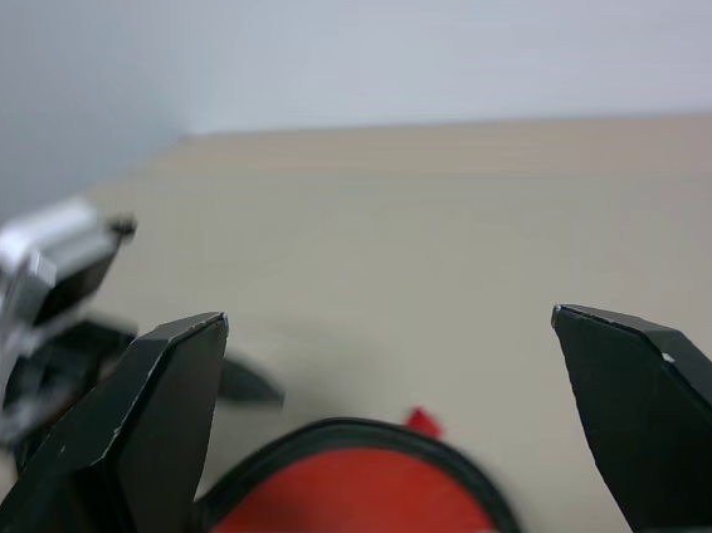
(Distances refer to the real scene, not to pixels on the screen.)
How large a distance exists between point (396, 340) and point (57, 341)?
0.645 ft

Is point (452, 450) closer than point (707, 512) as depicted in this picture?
No

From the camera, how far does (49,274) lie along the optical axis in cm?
18.1

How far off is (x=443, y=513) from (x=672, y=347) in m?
0.18

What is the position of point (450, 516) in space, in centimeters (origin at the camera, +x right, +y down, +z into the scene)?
(4.2, 11.1, 22.0)

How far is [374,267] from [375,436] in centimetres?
17.0

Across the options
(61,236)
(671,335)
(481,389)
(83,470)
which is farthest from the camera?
(481,389)

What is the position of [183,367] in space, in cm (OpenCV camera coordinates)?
(-2.7, 1.6, 7.7)

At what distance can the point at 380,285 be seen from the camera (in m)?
0.38

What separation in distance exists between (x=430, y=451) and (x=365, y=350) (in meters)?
0.09

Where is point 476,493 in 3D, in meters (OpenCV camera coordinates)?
(0.055, 0.105, 0.229)

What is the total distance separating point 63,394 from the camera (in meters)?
0.20

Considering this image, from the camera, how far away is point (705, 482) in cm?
6.5

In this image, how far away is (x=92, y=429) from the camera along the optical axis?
0.06m

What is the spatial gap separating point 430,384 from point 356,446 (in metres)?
0.06

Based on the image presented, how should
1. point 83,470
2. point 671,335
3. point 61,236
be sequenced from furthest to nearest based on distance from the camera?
1. point 61,236
2. point 671,335
3. point 83,470

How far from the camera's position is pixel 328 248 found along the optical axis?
0.44 meters

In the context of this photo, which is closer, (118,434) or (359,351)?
(118,434)

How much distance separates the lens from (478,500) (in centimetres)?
22.6

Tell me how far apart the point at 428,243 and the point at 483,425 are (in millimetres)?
189

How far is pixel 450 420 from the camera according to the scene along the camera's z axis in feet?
0.88

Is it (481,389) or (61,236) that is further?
(481,389)

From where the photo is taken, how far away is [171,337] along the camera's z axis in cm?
7.7
